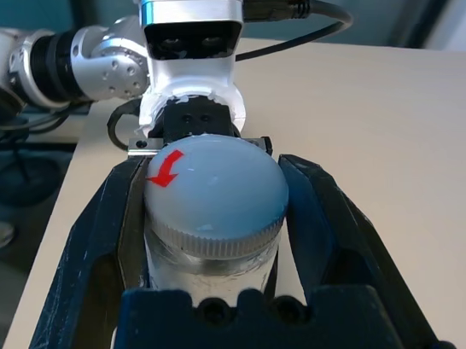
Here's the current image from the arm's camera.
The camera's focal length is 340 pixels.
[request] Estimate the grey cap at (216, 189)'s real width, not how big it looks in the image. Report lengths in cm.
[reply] 4.8 cm.
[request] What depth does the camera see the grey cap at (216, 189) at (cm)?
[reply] 11.5 cm.
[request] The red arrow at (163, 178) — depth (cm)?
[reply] 12.0 cm.
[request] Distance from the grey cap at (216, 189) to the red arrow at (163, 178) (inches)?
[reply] 0.8 in.
